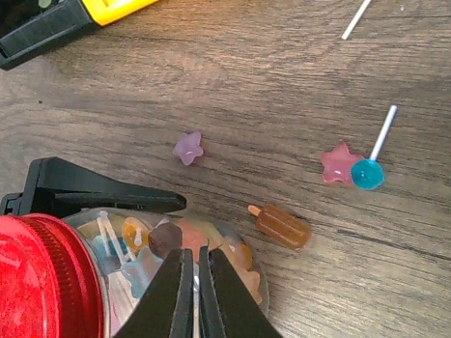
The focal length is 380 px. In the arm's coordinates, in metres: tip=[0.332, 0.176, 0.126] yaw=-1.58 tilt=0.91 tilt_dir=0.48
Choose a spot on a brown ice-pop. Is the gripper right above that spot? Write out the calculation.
Brown ice-pop: at (290, 231)
Going straight down, the gripper lands at: (312, 269)
Error right in the picture ~ -0.008 m
Error up in the picture ~ 0.019 m
Picture right, in the arm's axes = (cos(yaw), sin(yaw)) = (cos(-1.58), sin(-1.58)) = (-0.009, -1.000)
Picture up, in the arm's axes = (-sin(yaw), cos(yaw)) = (1.000, -0.009)
Move = error right * picture right + error up * picture up = -0.008 * (-0.009, -1.000) + 0.019 * (1.000, -0.009) = (0.019, 0.008) m
Target = tip + move = (0.332, 0.176) + (0.019, 0.008) = (0.351, 0.184) m
Length of the move = sqrt(0.019**2 + 0.008**2) = 0.021 m
Lined up (within 0.02 m)? 0.021 >= 0.02, so no
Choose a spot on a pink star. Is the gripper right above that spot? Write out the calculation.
Pink star: at (337, 161)
Going straight down, the gripper lands at: (312, 269)
Error right in the picture ~ 0.019 m
Error up in the picture ~ 0.051 m
Picture right, in the arm's axes = (cos(yaw), sin(yaw)) = (cos(-1.58), sin(-1.58)) = (-0.009, -1.000)
Picture up, in the arm's axes = (-sin(yaw), cos(yaw)) = (1.000, -0.009)
Move = error right * picture right + error up * picture up = 0.019 * (-0.009, -1.000) + 0.051 * (1.000, -0.009) = (0.051, -0.019) m
Target = tip + move = (0.332, 0.176) + (0.051, -0.019) = (0.383, 0.157) m
Length of the move = sqrt(0.051**2 + (-0.019)**2) = 0.054 m
Lined up (within 0.02 m)? 0.054 >= 0.02, so no
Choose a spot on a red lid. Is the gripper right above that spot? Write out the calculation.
Red lid: at (19, 298)
Going straight down, the gripper lands at: (312, 269)
Error right in the picture ~ -0.041 m
Error up in the picture ~ -0.006 m
Picture right, in the arm's axes = (cos(yaw), sin(yaw)) = (cos(-1.58), sin(-1.58)) = (-0.009, -1.000)
Picture up, in the arm's axes = (-sin(yaw), cos(yaw)) = (1.000, -0.009)
Move = error right * picture right + error up * picture up = -0.041 * (-0.009, -1.000) + (-0.006) * (1.000, -0.009) = (-0.006, 0.041) m
Target = tip + move = (0.332, 0.176) + (-0.006, 0.041) = (0.326, 0.217) m
Length of the move = sqrt((-0.006)**2 + 0.041**2) = 0.041 m
Lined up (within 0.02 m)? 0.041 >= 0.02, so no
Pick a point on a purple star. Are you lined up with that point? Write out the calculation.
Purple star: at (186, 149)
Going straight down, the gripper lands at: (312, 269)
Error right in the picture ~ -0.070 m
Error up in the picture ~ 0.072 m
Picture right, in the arm's axes = (cos(yaw), sin(yaw)) = (cos(-1.58), sin(-1.58)) = (-0.009, -1.000)
Picture up, in the arm's axes = (-sin(yaw), cos(yaw)) = (1.000, -0.009)
Move = error right * picture right + error up * picture up = -0.070 * (-0.009, -1.000) + 0.072 * (1.000, -0.009) = (0.073, 0.069) m
Target = tip + move = (0.332, 0.176) + (0.073, 0.069) = (0.405, 0.245) m
Length of the move = sqrt(0.073**2 + 0.069**2) = 0.100 m
Lined up (within 0.02 m)? 0.100 >= 0.02, so no
